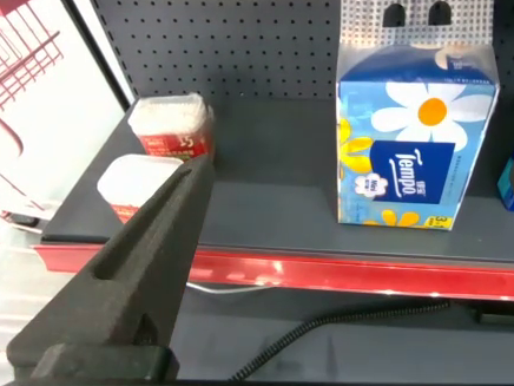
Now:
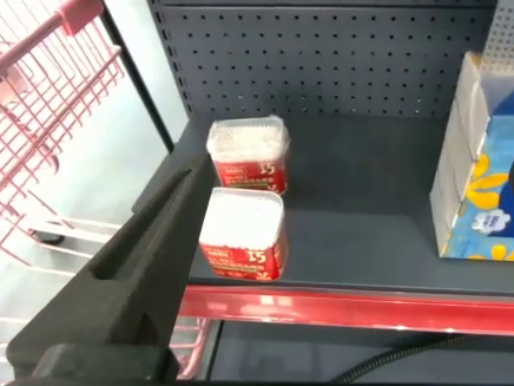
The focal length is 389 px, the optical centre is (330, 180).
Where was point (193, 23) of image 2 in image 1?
[128, 8]
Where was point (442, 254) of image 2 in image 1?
[339, 219]
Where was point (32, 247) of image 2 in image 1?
[6, 229]
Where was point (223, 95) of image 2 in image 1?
[164, 78]
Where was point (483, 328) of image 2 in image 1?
[374, 287]
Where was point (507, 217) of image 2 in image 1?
[385, 182]
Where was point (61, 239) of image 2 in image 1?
[36, 221]
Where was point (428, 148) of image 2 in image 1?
hidden
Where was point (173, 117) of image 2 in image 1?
hidden
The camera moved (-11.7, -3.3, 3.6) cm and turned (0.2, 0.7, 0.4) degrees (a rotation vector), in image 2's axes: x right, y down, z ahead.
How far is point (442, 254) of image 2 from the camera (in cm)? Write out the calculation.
Match in image 1: (339, 219)
Lens distortion: small
Without the rotation = (339, 219) rotated by (-0.2, -0.7, -0.4) degrees = (335, 220)
Parallax in x = 335 - 442 = -107 px
Pixels from centre = 335 - 330 = 5 px
Depth = (focal length * move right - pixels from centre * move ahead) / parallax = (389 * (-11.7) - 5 * 3.6) / (-107) = (-4551.3 - 18) / (-107) = -4569.3 / (-107) = 42.7 cm
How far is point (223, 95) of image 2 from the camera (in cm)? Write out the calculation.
Match in image 1: (164, 78)
Lens distortion: small
Without the rotation = (164, 78) rotated by (-0.2, -0.7, -0.4) degrees = (158, 80)
Parallax in x = 158 - 223 = -65 px
Pixels from centre = 158 - 330 = -172 px
Depth = (focal length * move right - pixels from centre * move ahead) / parallax = (389 * (-11.7) - (-172) * 3.6) / (-65) = (-4551.3 - (-619.2)) / (-65) = -3932.1 / (-65) = 60.5 cm
